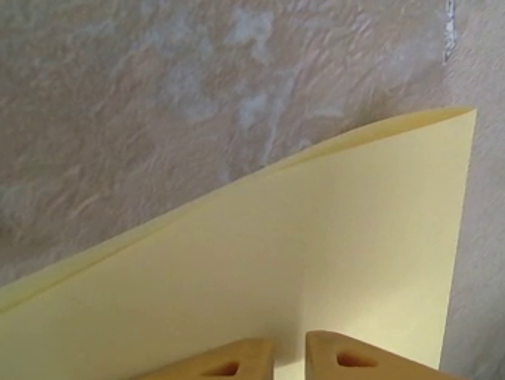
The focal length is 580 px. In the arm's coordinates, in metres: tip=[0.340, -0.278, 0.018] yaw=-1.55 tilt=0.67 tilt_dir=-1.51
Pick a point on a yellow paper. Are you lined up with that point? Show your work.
Yellow paper: at (337, 238)
Going straight down, the gripper lands at: (277, 352)
Error right in the image ≈ 0.012 m
Error up in the image ≈ 0.019 m
Image right, in the arm's axes = (cos(yaw), sin(yaw)) = (cos(-1.55), sin(-1.55)) = (0.021, -1.000)
Image up, in the arm's axes = (-sin(yaw), cos(yaw)) = (1.000, 0.021)
Move = error right * image right + error up * image up = 0.012 * (0.021, -1.000) + 0.019 * (1.000, 0.021) = (0.019, -0.012) m
Target = tip + move = (0.340, -0.278) + (0.019, -0.012) = (0.359, -0.290) m
Distance to move = sqrt(0.019^2 + (-0.012)^2) = 0.022 m
Lined up (within 0.02 m)? 0.022 >= 0.02, so no
